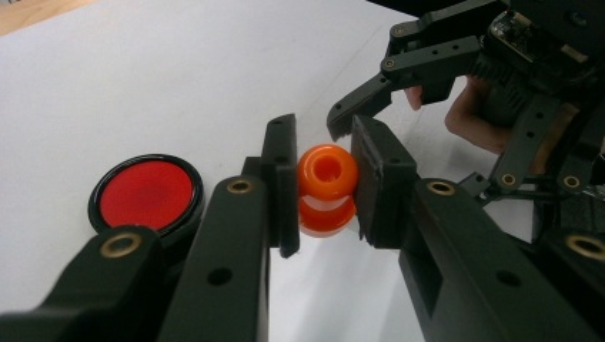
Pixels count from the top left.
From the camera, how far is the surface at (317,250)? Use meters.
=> approximately 0.201 meters
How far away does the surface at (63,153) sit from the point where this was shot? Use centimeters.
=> approximately 22.4 centimeters
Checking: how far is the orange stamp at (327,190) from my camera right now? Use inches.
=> approximately 4.0 inches
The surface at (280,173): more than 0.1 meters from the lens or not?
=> no
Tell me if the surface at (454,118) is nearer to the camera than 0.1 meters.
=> no
